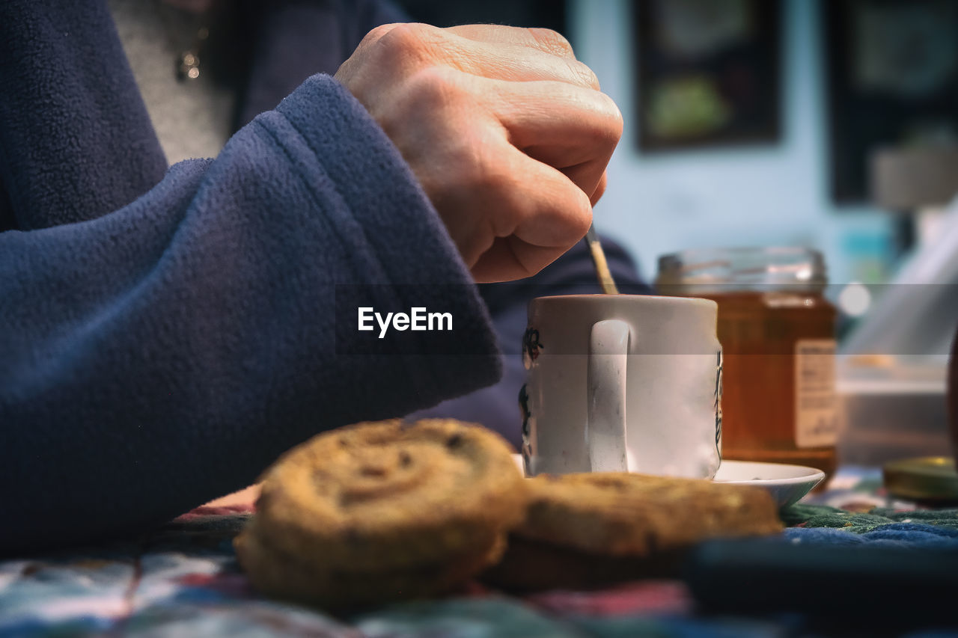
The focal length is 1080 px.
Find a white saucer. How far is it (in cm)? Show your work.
Pixel: (763, 477)
Edge pixels: (513, 457), (820, 480)
Apparent size = sqrt((820 - 513)^2 + (480 - 457)^2) = 308 px
True size ≈ 10.4 cm
Distance = focal length * true size / apparent size = 1080 * 10.4 / 308 = 36.5 cm
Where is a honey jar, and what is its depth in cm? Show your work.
Pixel: (769, 348)
Edge pixels: (736, 249), (804, 464)
Apparent size = sqrt((804 - 736)^2 + (464 - 249)^2) = 225 px
True size ≈ 9.7 cm
Distance = focal length * true size / apparent size = 1080 * 9.7 / 225 = 46.6 cm
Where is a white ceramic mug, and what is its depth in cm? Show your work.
Pixel: (623, 385)
Edge pixels: (527, 378), (721, 393)
Apparent size = sqrt((721 - 527)^2 + (393 - 378)^2) = 195 px
True size ≈ 6.3 cm
Distance = focal length * true size / apparent size = 1080 * 6.3 / 195 = 34.9 cm
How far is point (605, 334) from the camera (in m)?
0.34
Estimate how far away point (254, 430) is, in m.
0.31
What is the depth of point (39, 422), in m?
0.30
